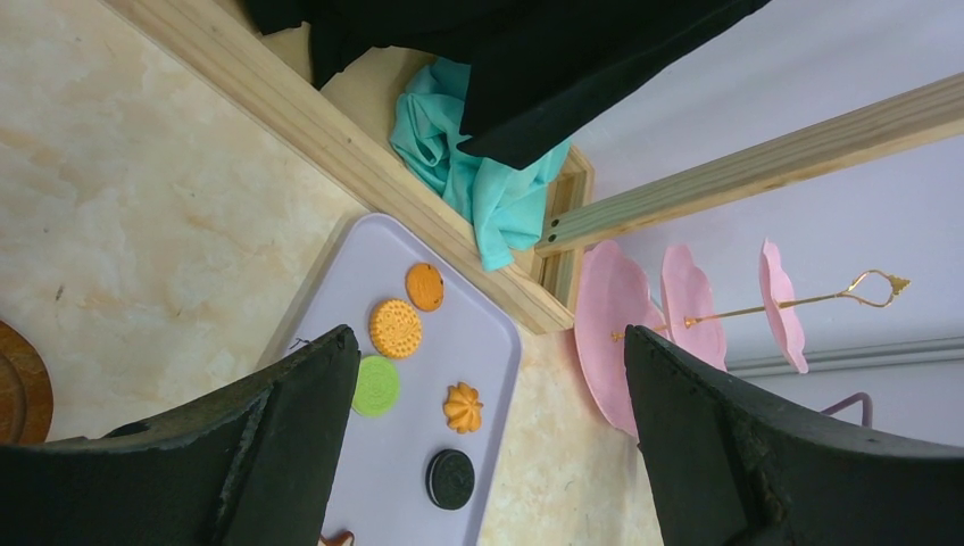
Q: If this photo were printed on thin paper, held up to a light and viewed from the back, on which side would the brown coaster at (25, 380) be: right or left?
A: right
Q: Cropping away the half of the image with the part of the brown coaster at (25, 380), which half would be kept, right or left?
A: right
